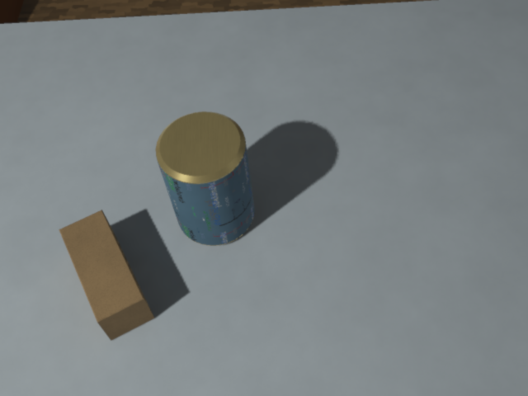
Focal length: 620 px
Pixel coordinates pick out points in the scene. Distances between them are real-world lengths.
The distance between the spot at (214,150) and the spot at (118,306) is 15 centimeters.
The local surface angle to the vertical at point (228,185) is 0 deg.
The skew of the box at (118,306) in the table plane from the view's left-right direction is 61 deg.
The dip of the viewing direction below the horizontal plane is 57 deg.
